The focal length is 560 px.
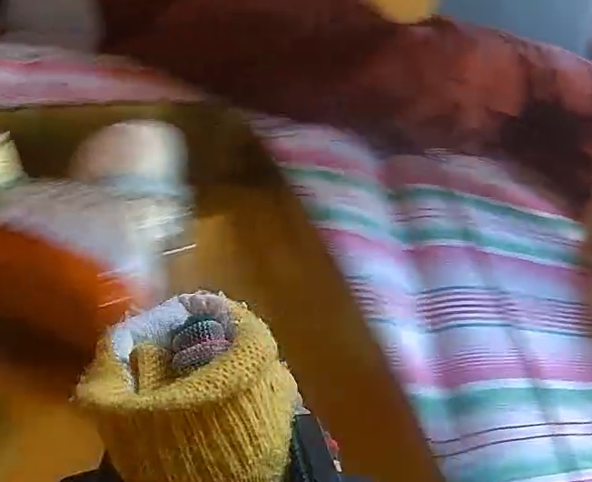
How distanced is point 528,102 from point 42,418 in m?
0.47

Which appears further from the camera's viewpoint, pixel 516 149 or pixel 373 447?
pixel 516 149

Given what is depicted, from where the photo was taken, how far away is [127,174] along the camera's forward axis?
0.26 meters

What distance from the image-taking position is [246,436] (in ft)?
0.30

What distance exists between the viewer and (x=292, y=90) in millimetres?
412

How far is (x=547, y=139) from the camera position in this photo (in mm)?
511

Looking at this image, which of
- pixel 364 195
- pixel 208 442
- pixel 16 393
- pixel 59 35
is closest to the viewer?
pixel 208 442

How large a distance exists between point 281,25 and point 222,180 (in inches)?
5.77

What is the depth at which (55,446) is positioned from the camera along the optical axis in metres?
0.20

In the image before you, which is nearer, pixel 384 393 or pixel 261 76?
pixel 384 393

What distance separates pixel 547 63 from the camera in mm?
470

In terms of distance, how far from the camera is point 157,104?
31.5 centimetres

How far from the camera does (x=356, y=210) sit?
0.38 metres

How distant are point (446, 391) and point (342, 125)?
22.7 cm

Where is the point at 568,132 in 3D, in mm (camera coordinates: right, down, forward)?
(273, -109, 502)

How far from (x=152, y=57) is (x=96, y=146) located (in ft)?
0.66

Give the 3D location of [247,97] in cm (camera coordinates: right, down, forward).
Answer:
(-3.6, -11.1, 42.4)

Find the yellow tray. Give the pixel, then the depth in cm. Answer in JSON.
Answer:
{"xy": [274, 301], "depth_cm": 29.2}

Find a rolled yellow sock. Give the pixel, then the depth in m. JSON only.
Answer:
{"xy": [195, 426], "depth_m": 0.086}
